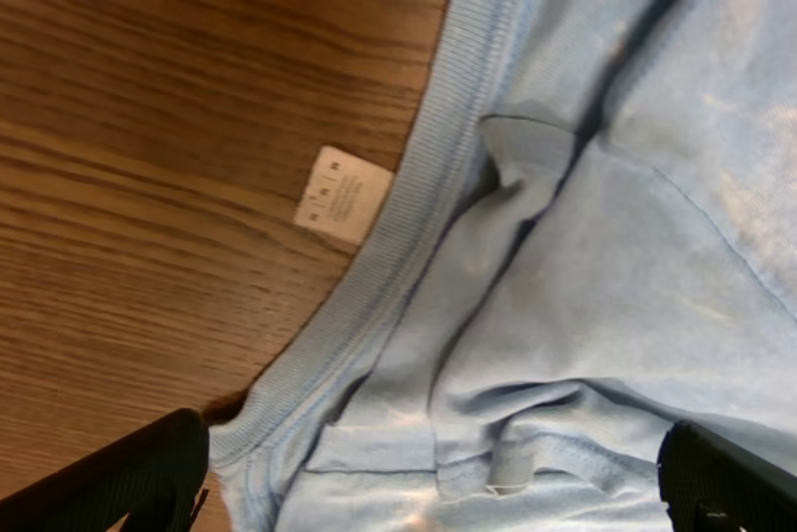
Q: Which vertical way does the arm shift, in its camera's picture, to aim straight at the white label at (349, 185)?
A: up
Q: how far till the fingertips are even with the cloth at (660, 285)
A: 59 millimetres
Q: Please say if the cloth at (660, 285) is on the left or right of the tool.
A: right
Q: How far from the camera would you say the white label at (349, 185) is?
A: 146 millimetres
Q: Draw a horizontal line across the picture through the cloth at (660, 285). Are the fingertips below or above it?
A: below
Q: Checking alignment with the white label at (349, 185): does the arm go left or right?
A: left
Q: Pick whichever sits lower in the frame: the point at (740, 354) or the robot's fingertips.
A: the robot's fingertips
